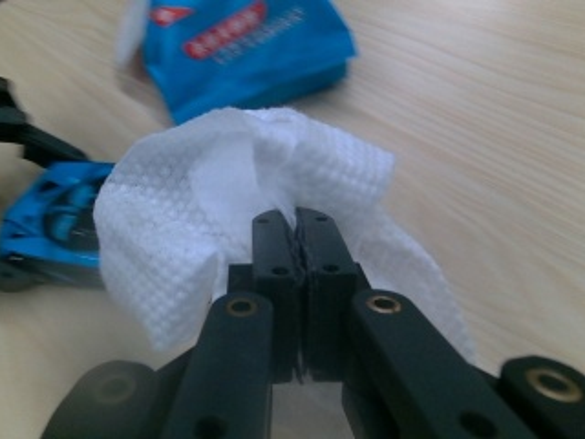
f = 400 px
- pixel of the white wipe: <234, 211>
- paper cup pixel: not in this picture
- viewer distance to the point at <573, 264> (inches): 7.0
